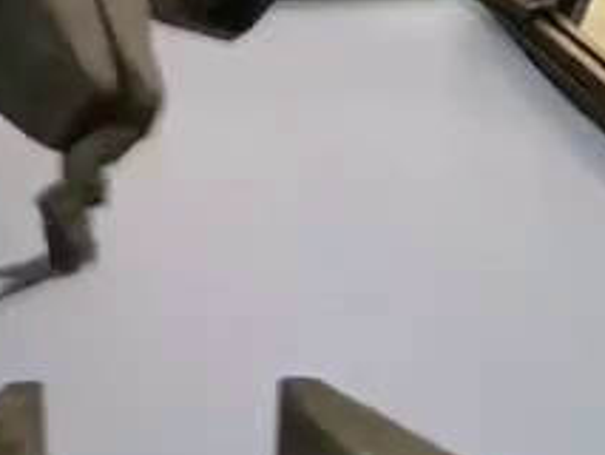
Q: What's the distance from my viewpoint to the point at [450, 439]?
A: Close to 30.7 centimetres.
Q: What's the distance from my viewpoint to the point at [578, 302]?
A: Close to 37.2 centimetres.
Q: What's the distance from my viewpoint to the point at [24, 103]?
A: Close to 11.8 centimetres.
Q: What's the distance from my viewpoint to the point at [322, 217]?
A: Close to 38.2 centimetres.
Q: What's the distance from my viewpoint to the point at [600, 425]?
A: Close to 32.7 centimetres.
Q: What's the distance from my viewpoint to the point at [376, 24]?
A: Close to 52.1 centimetres.
